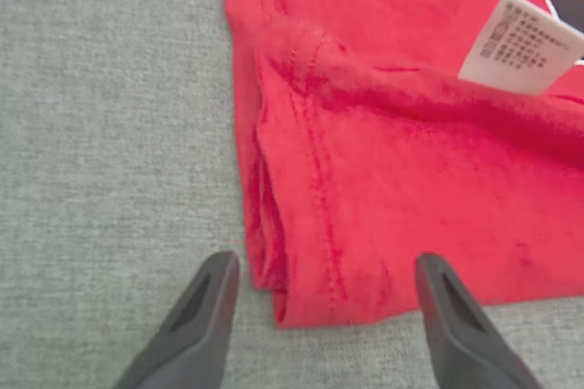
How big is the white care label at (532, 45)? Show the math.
Physical size ~ 2.6 cm
Endpoints: (506, 90), (550, 16)
Apparent size = sqrt((550 - 506)**2 + (90 - 16)**2) = 86 px
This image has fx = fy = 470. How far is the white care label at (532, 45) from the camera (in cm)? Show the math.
Distance from the camera = focal length * physical size / apparent size = 470 * 2.6 / 86 = 14.2 cm
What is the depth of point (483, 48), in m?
0.139
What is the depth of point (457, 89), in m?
0.149
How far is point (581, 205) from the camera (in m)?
0.164
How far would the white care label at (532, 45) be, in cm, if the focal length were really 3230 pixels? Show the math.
Distance from the camera = focal length * physical size / apparent size = 3230 * 2.6 / 86 = 97.7 cm
